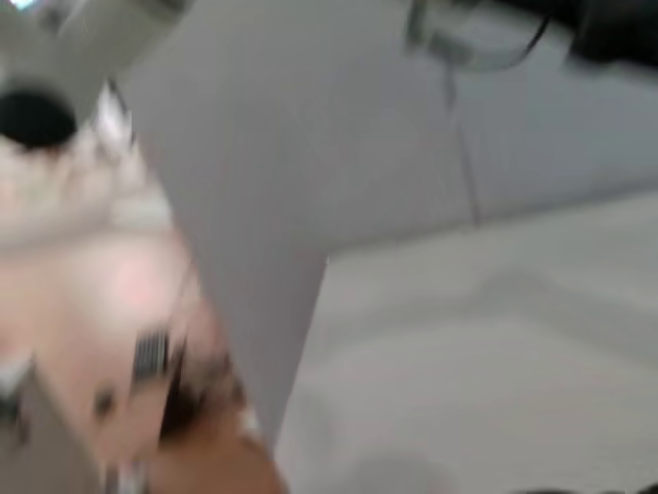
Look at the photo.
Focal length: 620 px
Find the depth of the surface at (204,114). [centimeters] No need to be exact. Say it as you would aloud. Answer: Eighty-four centimetres
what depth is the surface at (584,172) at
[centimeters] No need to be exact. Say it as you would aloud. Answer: Eighty-two centimetres
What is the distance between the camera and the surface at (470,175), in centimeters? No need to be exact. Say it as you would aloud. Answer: Eighty-four centimetres
